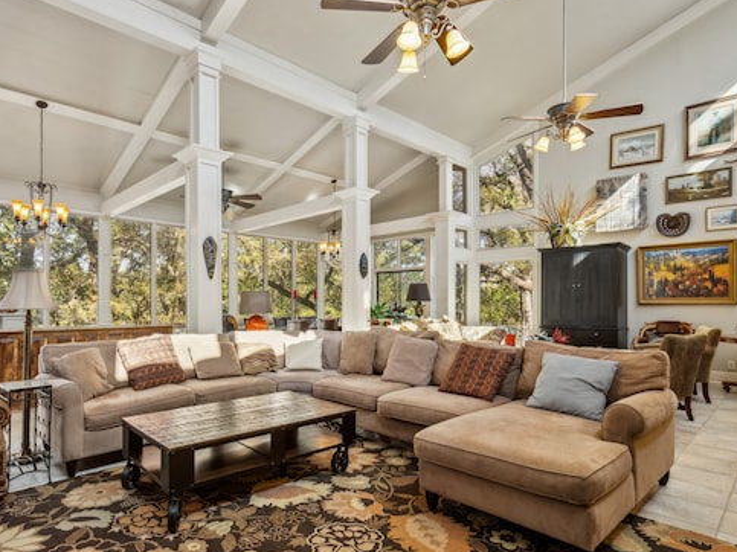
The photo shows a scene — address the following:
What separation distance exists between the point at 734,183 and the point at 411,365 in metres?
5.55

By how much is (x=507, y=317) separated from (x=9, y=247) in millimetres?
8196

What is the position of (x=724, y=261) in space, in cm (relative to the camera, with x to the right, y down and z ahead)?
(480, -18, 661)

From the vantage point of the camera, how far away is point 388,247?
1083 centimetres

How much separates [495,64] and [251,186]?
448cm

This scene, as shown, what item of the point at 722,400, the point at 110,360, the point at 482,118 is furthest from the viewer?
the point at 482,118

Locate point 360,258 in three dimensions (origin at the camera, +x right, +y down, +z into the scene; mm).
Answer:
(-138, -245, 6496)

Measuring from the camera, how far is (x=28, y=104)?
4.83 m

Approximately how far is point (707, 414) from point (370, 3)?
5.18 m

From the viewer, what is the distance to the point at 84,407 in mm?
3022

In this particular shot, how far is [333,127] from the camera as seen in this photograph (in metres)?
6.94

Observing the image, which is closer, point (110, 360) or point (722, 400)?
point (110, 360)

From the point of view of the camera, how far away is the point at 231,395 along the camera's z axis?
12.8ft

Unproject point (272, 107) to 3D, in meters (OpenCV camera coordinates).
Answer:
(-1.38, -2.36, 6.31)

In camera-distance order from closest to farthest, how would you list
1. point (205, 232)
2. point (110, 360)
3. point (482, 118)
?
point (110, 360) → point (205, 232) → point (482, 118)

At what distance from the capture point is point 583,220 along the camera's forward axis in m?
7.32

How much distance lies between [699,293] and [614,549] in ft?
18.7

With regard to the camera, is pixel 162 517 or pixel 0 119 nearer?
pixel 162 517

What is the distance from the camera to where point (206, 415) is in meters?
2.94

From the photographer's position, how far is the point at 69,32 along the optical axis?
4274 millimetres

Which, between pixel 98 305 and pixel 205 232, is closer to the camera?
pixel 205 232

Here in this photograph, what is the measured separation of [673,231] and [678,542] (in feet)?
18.8

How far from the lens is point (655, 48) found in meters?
7.25
